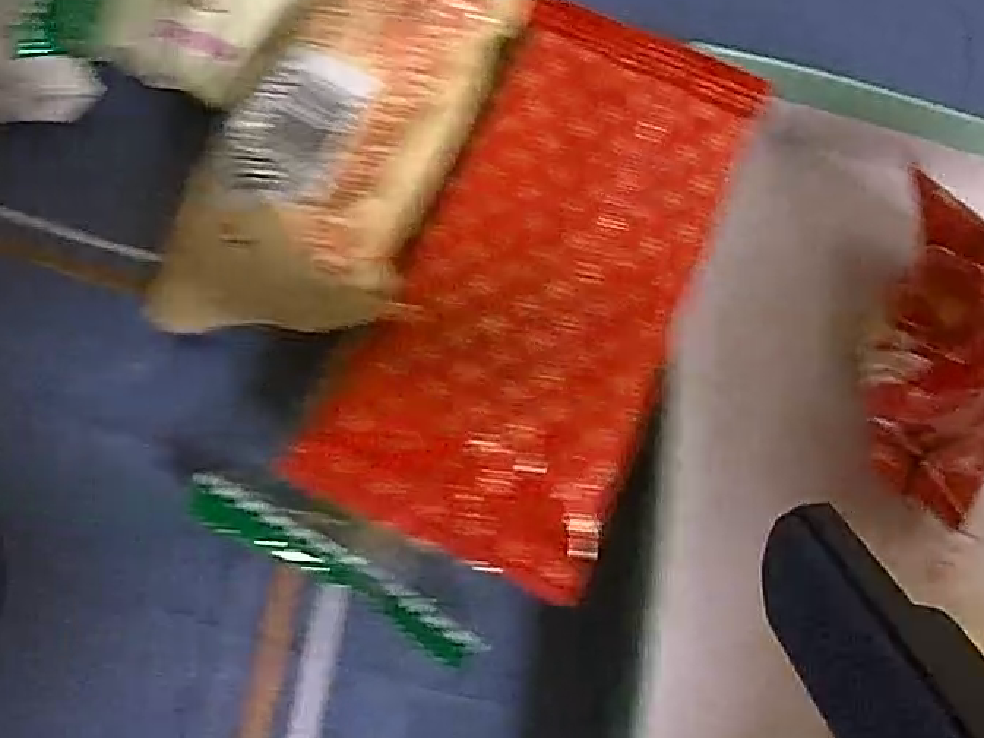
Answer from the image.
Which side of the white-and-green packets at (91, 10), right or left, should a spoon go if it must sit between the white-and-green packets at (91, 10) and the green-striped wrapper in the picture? right
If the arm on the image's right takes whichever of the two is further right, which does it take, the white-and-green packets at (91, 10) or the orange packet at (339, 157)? the orange packet
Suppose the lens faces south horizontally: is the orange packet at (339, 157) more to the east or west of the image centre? east
